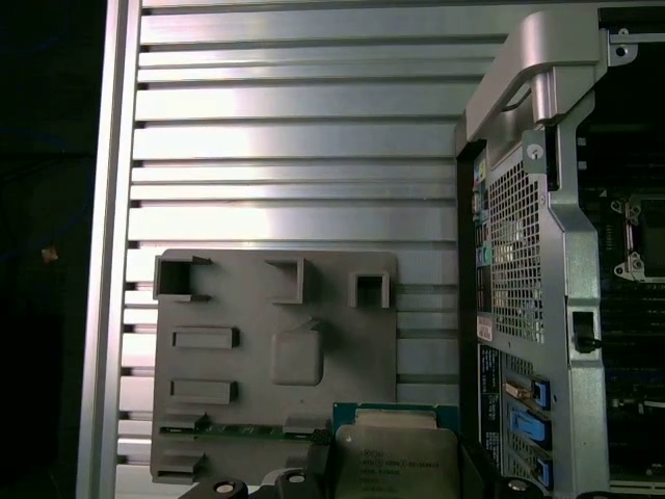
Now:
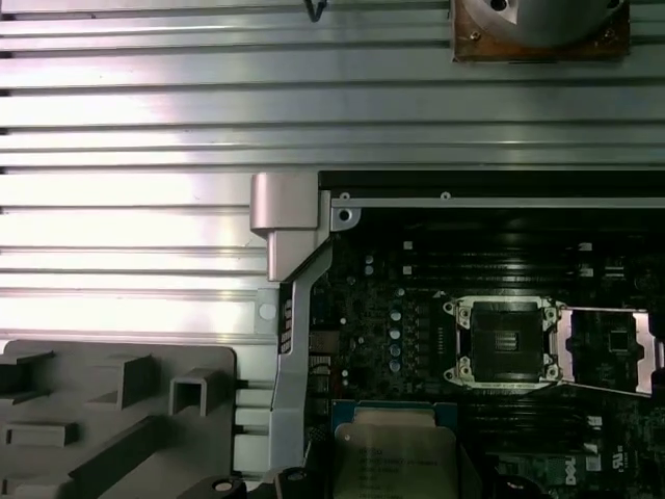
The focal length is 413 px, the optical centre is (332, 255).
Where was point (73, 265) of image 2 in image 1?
[224, 173]
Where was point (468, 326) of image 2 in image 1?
[636, 223]
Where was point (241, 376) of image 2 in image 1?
[403, 282]
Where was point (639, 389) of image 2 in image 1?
out of view
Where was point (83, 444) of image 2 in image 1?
[244, 348]
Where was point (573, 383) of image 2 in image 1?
out of view
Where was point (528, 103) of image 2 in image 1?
out of view
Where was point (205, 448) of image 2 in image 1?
[370, 352]
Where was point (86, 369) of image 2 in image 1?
[246, 274]
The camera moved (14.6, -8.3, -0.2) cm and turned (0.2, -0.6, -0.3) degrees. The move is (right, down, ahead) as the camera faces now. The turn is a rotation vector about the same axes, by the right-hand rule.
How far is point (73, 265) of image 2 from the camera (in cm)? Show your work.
Same point in image 1: (224, 173)
Lens distortion: small
With the camera's turn undone = (224, 173) rotated by (-0.2, 0.6, 0.3) degrees = (229, 174)
Disparity in x = 229 - 73 = 156 px
Pixels from centre = 229 - 332 = -103 px
Depth = (focal length * move right - pixels from centre * move ahead) / disparity = (413 * 14.6 - (-103) * (-0.2)) / 156 = (6029.8 - 20.6) / 156 = 6009.2 / 156 = 38.5 cm
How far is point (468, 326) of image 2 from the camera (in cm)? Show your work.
Same point in image 1: (636, 223)
Lens distortion: small
With the camera's turn undone = (636, 223) rotated by (-0.2, 0.6, 0.3) degrees = (643, 226)
Disparity in x = 643 - 468 = 175 px
Pixels from centre = 643 - 332 = 311 px
Depth = (focal length * move right - pixels from centre * move ahead) / disparity = (413 * 14.6 - 311 * (-0.2)) / 175 = (6029.8 - (-62.2)) / 175 = 6092 / 175 = 34.8 cm
